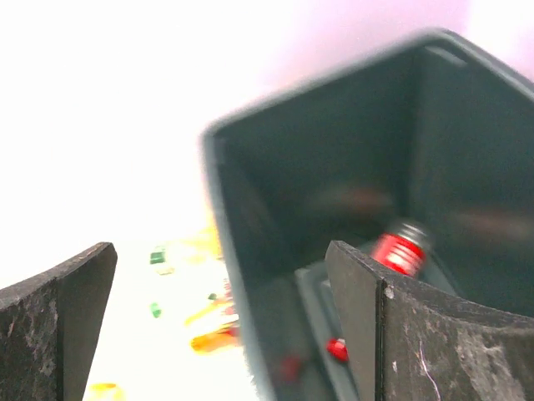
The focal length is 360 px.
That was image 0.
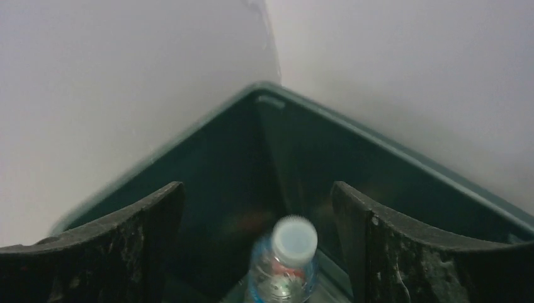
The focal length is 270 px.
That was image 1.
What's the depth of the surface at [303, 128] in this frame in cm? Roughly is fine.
I'd estimate 31 cm.
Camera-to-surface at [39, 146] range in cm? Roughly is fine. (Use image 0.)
I'd estimate 47 cm.
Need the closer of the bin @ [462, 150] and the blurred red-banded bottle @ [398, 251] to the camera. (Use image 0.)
Closer: the bin
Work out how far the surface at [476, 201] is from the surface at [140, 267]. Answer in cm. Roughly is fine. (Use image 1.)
I get 22 cm.
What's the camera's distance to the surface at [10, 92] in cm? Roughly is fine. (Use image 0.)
Roughly 40 cm.
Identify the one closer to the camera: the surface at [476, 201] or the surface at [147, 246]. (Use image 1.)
Closer: the surface at [147, 246]
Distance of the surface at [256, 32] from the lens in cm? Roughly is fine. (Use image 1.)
Roughly 36 cm.
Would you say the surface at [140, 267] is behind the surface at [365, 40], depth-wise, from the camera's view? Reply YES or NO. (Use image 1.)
NO
